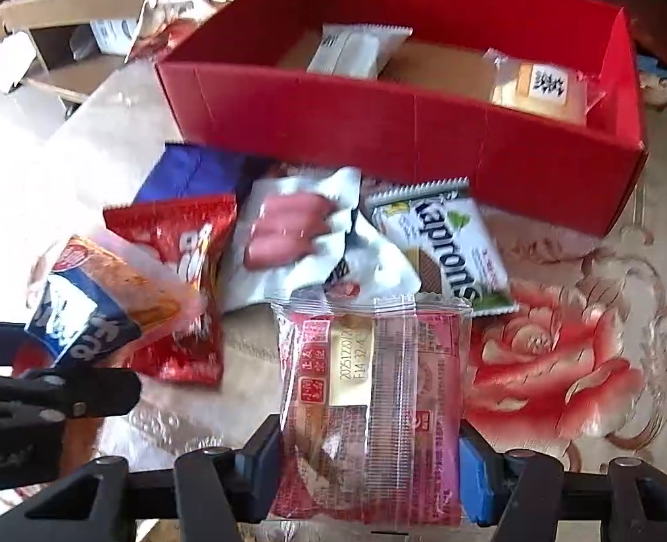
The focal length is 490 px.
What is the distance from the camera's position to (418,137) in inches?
9.70

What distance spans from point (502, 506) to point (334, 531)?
0.389ft

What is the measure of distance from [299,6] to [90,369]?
36.0 centimetres

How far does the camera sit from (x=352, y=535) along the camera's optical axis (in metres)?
0.18

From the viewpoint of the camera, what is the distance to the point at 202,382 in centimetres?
22.6

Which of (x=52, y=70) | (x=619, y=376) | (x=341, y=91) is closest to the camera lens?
(x=619, y=376)

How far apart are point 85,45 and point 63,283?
31.68 inches

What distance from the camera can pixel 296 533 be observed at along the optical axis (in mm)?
183

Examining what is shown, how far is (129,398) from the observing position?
16.6 centimetres

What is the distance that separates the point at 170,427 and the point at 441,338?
14.5cm

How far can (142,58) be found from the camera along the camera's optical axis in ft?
1.39

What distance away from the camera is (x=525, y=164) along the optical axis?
0.23m

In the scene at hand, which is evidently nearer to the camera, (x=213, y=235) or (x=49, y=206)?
(x=213, y=235)

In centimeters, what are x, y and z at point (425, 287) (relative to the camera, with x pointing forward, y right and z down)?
(22.3, 4.2, 0.7)

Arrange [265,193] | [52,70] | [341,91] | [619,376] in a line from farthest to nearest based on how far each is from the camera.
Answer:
[52,70] > [265,193] > [341,91] > [619,376]

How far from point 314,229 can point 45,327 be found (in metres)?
0.14

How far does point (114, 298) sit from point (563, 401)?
192 mm

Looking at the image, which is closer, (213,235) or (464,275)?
(464,275)

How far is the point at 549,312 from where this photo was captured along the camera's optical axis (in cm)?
22.5

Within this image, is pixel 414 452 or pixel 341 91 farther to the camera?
pixel 341 91

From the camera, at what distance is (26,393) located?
11.6 cm

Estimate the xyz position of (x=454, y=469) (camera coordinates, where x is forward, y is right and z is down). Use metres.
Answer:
(0.116, 0.031, 0.051)

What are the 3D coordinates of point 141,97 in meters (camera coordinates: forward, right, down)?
(0.378, -0.165, -0.150)
